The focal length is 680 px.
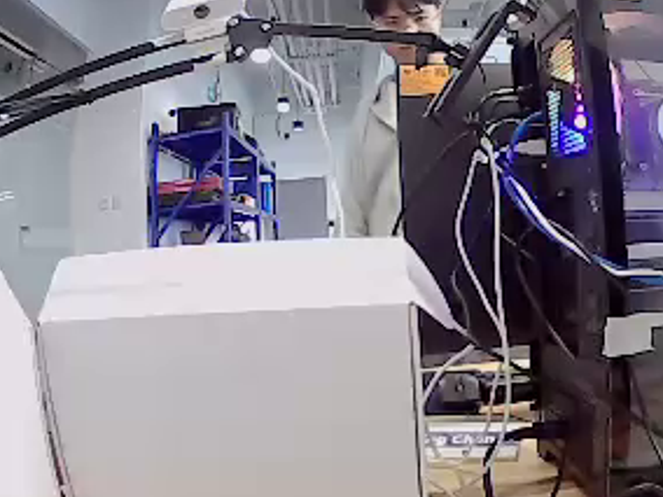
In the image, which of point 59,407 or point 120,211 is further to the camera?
point 120,211

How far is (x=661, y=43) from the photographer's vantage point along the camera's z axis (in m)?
0.468

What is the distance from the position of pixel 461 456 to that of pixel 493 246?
0.798 ft

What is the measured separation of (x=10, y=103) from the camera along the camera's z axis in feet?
1.916

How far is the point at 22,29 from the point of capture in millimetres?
4100

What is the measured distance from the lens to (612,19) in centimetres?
46.9

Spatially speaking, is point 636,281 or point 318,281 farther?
point 318,281

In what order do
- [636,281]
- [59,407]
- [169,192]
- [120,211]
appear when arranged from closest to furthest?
1. [636,281]
2. [59,407]
3. [169,192]
4. [120,211]

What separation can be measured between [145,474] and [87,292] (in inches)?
6.58

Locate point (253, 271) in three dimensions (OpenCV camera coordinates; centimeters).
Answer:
(-6.5, 1.8, 54.2)

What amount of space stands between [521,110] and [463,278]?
7.08 inches

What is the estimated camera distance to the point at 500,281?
2.008 feet

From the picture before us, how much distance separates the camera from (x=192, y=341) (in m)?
0.508

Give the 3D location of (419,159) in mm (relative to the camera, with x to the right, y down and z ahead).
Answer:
(87, -90, 667)

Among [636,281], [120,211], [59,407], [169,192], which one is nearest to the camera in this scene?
[636,281]

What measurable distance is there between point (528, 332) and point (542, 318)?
0.041m

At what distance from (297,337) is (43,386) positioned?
0.259 m

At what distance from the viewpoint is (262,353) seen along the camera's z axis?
19.88 inches

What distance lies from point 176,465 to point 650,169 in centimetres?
45.9

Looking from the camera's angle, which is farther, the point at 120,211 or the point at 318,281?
the point at 120,211

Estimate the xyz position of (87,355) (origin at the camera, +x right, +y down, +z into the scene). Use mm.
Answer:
(-219, 87, 516)

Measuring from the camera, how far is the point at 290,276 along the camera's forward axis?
20.94 inches

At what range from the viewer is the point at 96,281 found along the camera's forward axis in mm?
555
